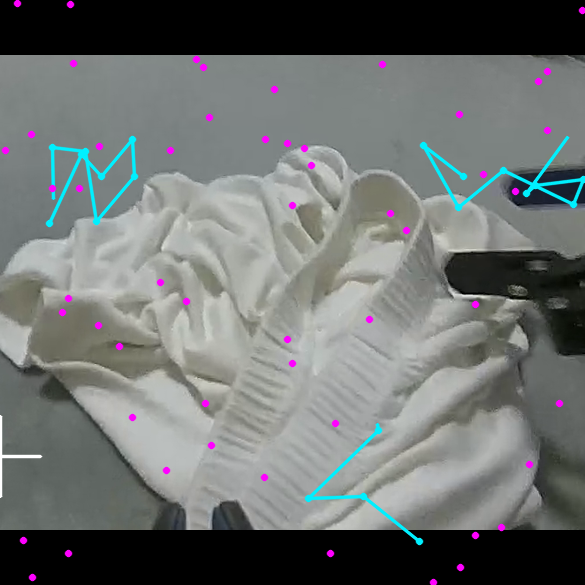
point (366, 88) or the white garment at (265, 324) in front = white garment at (265, 324)
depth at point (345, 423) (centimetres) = 20.6
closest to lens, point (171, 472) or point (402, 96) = point (171, 472)
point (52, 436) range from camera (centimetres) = 21.8
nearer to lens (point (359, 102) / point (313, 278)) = point (313, 278)
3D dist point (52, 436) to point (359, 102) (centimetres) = 43.9
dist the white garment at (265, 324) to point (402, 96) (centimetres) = 44.8
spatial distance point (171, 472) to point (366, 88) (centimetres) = 48.5
